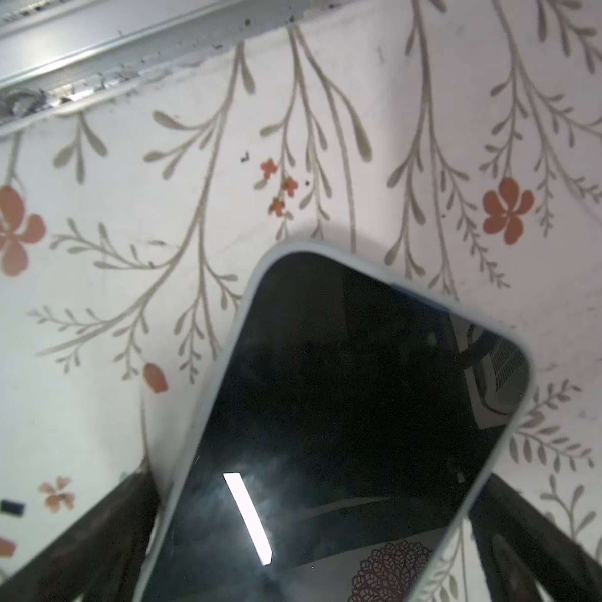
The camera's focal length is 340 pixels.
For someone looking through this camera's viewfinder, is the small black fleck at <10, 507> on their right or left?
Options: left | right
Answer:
left
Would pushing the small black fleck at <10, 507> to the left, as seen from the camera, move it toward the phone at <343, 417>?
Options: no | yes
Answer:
no
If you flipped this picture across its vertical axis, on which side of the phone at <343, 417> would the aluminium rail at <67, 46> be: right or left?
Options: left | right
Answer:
right
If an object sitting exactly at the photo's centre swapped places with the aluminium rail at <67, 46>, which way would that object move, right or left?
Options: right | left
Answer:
left
